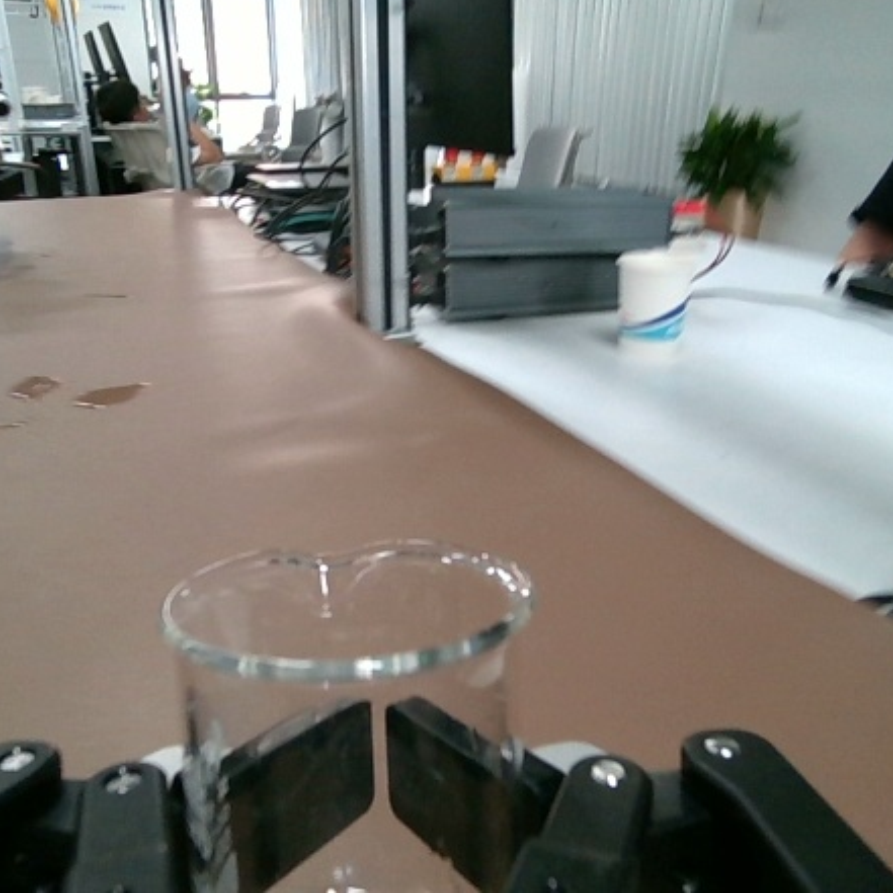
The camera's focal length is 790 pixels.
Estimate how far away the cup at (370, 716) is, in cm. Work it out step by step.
Real span ≈ 4.9 cm
Edge pixels: (187, 716), (507, 716)
Span in pixels = 507 - 187 = 320 px
Depth = focal length * real span / span in pixels = 790 * 4.9 / 320 = 12.1 cm
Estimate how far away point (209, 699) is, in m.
0.12
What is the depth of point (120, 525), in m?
0.41
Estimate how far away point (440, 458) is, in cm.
48.9
